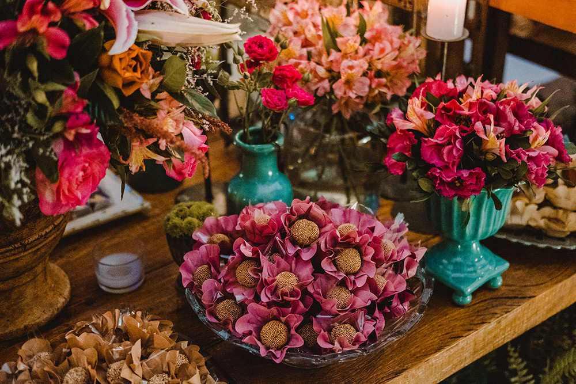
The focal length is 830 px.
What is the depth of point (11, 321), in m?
0.85
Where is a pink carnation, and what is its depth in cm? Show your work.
Position in the image: (457, 181)
Endpoints: (427, 175), (483, 183)
Size in pixels = √((483 - 427)² + (183 - 175)²) = 57 px
Physical size ≈ 5.5 cm
Depth = focal length × physical size / size in pixels = 830 × 5.5 / 57 = 80.1 cm
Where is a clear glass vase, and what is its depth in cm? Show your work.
Position in the image: (332, 158)
Endpoints: (288, 124), (379, 197)
Size in pixels = √((379 - 288)² + (197 - 124)²) = 117 px
Physical size ≈ 15.1 cm
Depth = focal length × physical size / size in pixels = 830 × 15.1 / 117 = 107.1 cm
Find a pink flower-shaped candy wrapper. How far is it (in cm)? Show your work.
Position in the image: (271, 330)
Endpoints: (239, 318), (303, 343)
Size in pixels = √((303 - 239)² + (343 - 318)²) = 69 px
Physical size ≈ 6.3 cm
Depth = focal length × physical size / size in pixels = 830 × 6.3 / 69 = 75.8 cm
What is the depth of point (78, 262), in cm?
97.8
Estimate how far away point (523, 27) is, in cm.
125.5
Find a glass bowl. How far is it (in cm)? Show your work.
Position in the image: (331, 358)
Endpoints: (210, 329), (421, 316)
Size in pixels = √((421 - 210)² + (329 - 316)²) = 211 px
Physical size ≈ 20.0 cm
Depth = focal length × physical size / size in pixels = 830 × 20.0 / 211 = 78.7 cm
